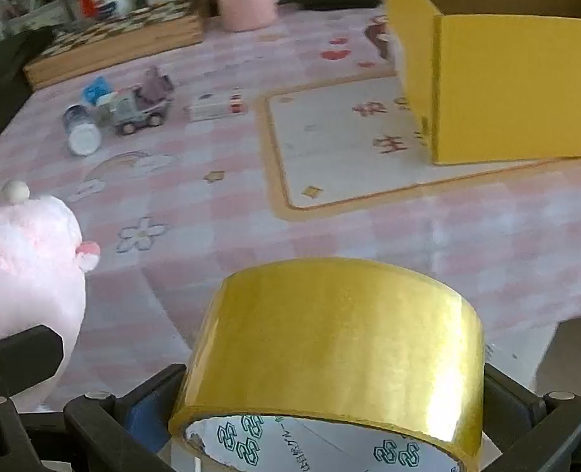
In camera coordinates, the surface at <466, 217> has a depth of 30.6 centimetres.
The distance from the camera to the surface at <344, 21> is 61.8 centimetres.
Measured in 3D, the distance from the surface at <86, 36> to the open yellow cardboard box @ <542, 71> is 65.2 centimetres.
